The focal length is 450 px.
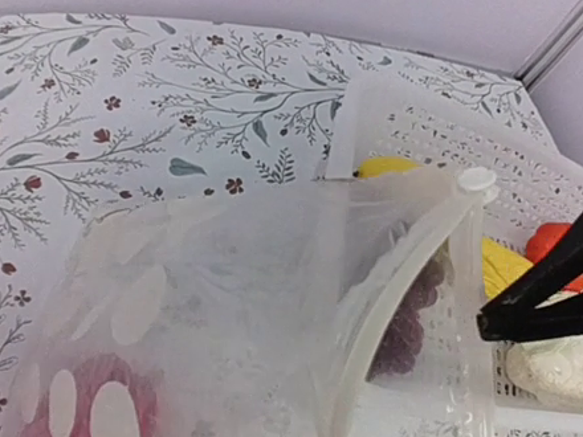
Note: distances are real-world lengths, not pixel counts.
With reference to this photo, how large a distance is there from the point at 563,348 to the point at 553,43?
538 millimetres

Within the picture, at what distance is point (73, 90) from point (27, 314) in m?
0.213

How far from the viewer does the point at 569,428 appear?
0.241 meters

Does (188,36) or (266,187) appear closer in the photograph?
(266,187)

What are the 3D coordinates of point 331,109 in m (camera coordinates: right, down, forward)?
(0.042, -0.116, 0.469)

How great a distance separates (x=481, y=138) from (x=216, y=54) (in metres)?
0.283

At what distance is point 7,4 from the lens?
1.324 feet

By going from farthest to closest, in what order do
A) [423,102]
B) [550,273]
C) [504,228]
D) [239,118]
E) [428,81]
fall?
[428,81] > [504,228] > [239,118] > [423,102] > [550,273]

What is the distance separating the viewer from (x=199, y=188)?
37.2cm

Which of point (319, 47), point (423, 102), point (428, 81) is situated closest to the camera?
point (423, 102)

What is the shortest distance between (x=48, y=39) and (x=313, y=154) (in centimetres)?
30.6

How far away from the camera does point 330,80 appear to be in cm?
49.1

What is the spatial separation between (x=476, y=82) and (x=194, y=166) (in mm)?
439

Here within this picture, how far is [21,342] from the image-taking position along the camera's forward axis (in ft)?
0.881

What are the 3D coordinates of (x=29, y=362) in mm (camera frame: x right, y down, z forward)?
(-182, 96, 266)

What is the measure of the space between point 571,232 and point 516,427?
0.161 m

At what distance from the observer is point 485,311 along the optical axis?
146 millimetres

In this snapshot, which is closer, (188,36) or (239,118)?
(239,118)

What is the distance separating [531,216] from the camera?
0.436 m

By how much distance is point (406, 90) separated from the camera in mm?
350

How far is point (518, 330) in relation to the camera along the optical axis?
5.77 inches

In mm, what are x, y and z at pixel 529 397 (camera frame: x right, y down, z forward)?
(205, 156, 333)

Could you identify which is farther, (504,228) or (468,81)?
(468,81)
